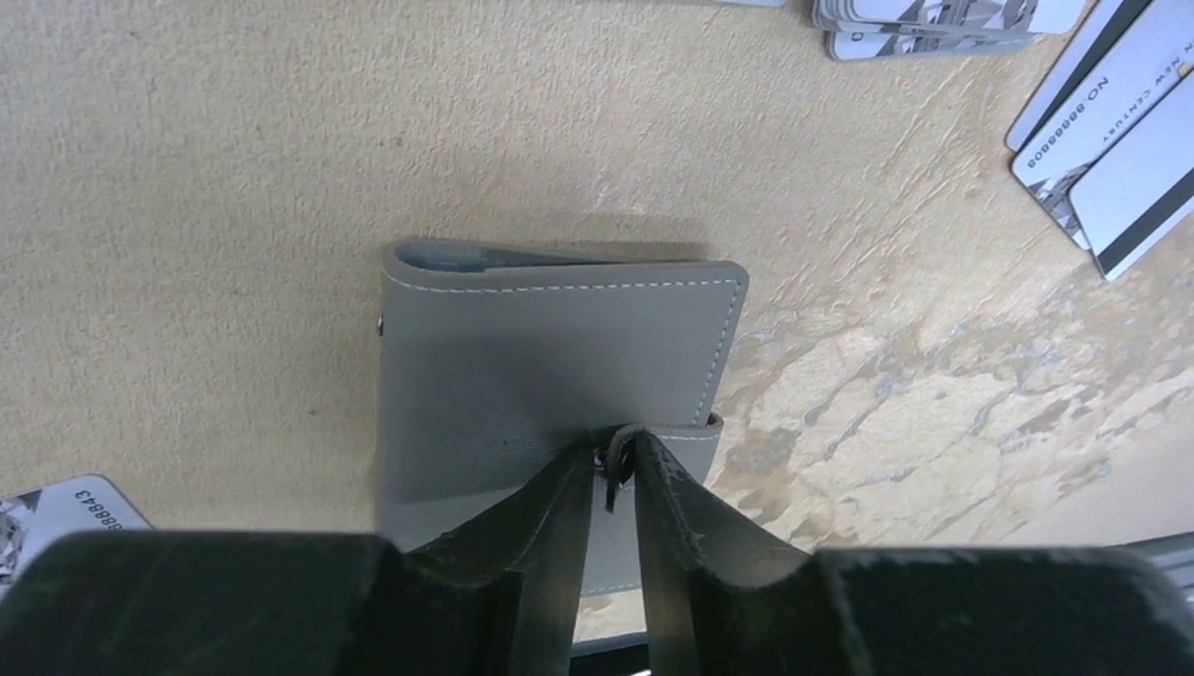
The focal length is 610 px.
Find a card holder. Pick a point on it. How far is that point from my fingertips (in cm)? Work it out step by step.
Where the fingertips would meet: pixel (600, 455), depth ~ 14.8 cm
Card holder: pixel (549, 345), depth ~ 13.0 cm
Ahead = object depth - fingertip depth = 13.0 - 14.8 = -1.8 cm
Right of the fingertips ~ -1.0 cm
Down from the fingertips ~ -2.6 cm
Total distance = sqrt(ahead**2 + right**2 + down**2) = sqrt((-1.8)**2 + (-1.0)**2 + (-2.6)**2) = 3.3 cm
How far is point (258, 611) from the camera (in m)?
0.031
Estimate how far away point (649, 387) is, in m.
0.145
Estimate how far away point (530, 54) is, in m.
0.107
